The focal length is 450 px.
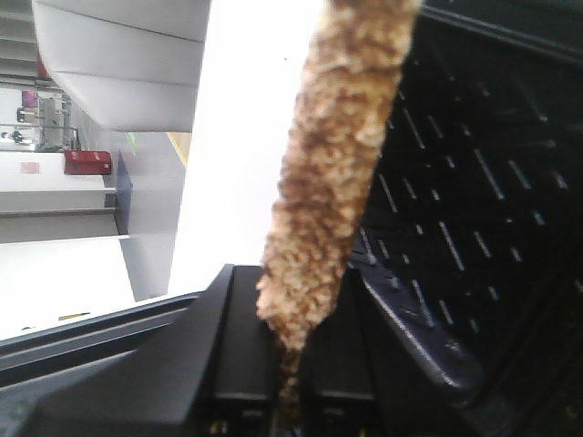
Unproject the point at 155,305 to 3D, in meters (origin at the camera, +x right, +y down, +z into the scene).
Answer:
(-0.063, 0.049, 0.207)

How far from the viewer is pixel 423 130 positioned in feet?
0.505

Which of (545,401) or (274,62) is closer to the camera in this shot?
(545,401)

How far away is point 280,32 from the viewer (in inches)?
14.11

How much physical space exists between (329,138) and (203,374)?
43 mm

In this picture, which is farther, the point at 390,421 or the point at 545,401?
the point at 545,401

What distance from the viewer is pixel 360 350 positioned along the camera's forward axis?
83mm

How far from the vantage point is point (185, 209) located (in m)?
0.586

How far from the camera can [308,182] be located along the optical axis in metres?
0.079

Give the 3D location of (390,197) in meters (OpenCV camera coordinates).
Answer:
(0.037, 0.000, 0.170)

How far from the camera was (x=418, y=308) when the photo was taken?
0.517ft

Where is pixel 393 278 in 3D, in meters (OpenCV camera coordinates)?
(0.038, 0.030, 0.168)

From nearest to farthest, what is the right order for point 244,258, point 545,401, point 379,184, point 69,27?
point 545,401 < point 379,184 < point 244,258 < point 69,27

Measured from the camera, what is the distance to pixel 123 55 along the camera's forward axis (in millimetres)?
1144

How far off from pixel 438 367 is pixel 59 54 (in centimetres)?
120.5

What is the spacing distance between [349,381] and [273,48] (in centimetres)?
33.1

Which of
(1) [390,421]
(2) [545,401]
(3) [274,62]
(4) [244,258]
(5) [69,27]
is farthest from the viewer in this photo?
(5) [69,27]

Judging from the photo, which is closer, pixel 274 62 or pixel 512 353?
pixel 512 353

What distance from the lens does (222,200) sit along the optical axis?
472 mm

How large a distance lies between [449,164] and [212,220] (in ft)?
1.247

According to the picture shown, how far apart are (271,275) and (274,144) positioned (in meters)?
0.290

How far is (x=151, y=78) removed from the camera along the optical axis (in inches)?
46.71

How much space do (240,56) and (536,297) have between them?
36.6 cm
